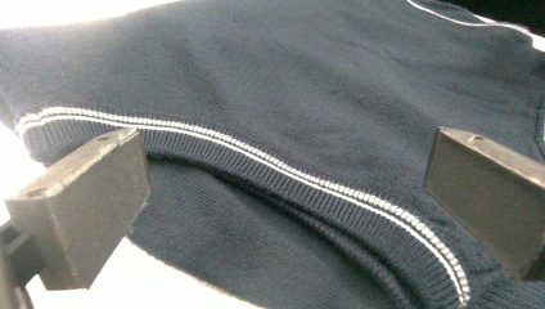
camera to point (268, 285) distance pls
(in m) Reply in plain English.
The estimated depth of point (268, 285) from the camera is 0.112 metres.

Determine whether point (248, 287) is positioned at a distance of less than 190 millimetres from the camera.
yes

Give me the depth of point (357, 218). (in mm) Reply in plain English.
Seen from the camera, point (357, 218) lies at a depth of 125 millimetres.

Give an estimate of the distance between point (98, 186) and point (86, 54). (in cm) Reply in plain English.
The segment joining point (98, 186) and point (86, 54) has a length of 16.2 centimetres.

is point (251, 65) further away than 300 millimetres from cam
no

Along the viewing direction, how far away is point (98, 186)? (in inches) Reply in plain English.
Point (98, 186) sits 2.4 inches from the camera.

